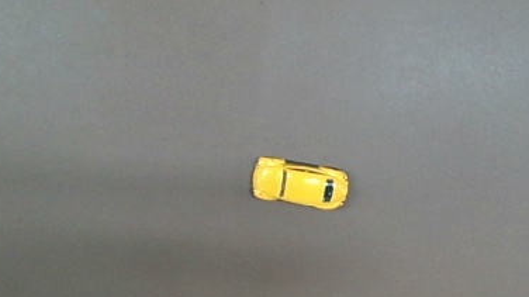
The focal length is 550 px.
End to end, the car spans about 105 millimetres.
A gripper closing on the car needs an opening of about 45 millimetres.
